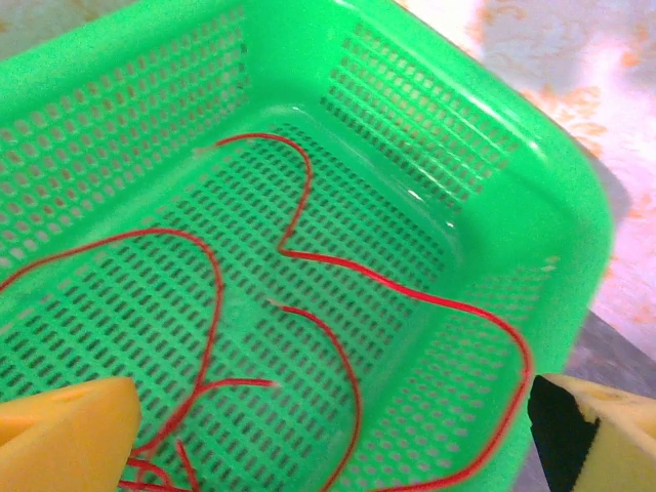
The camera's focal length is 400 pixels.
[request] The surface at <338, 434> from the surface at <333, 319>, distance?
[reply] 2.6 inches
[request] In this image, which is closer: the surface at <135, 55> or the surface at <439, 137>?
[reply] The surface at <135, 55>
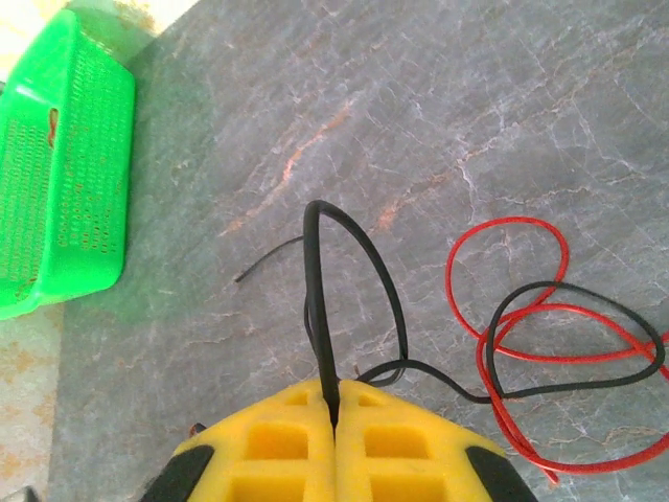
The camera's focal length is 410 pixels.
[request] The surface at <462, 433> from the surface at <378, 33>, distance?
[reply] 12.8 inches
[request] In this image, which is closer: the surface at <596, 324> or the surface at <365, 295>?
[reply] The surface at <596, 324>
